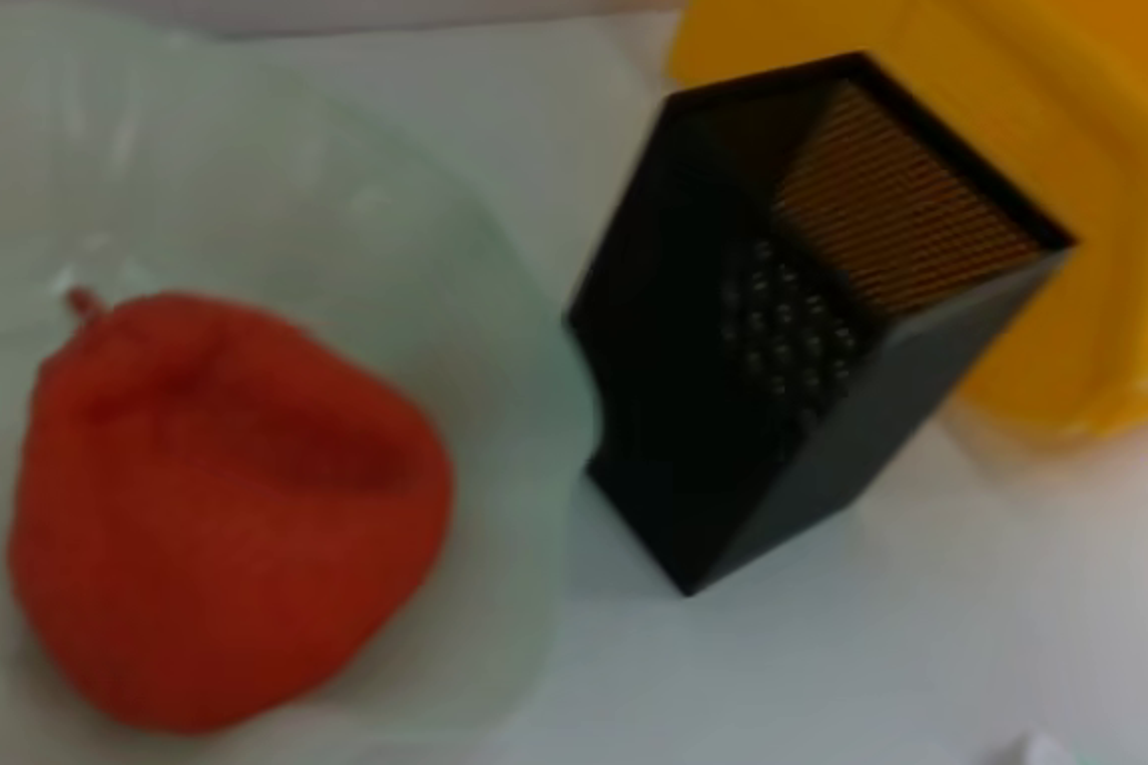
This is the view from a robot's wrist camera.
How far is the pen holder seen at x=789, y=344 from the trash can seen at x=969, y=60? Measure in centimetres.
Around 13.9 centimetres
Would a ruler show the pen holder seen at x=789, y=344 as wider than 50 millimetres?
Yes
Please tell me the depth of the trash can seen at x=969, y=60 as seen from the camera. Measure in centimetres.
Around 34.5 centimetres
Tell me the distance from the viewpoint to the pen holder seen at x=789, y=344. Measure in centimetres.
Around 25.2 centimetres
